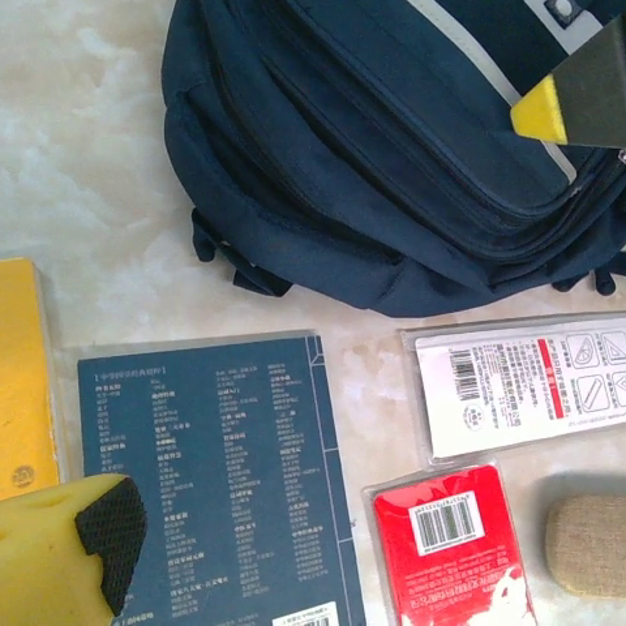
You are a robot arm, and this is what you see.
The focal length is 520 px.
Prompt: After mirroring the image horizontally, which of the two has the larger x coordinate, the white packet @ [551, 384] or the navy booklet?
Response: the navy booklet

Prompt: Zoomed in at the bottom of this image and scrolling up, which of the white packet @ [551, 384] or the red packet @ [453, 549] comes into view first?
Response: the red packet

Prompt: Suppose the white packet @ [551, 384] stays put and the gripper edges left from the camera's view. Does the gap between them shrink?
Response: no

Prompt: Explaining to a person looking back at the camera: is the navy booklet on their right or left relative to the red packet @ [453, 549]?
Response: right

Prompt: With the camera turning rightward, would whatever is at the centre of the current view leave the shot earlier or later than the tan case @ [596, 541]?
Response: earlier

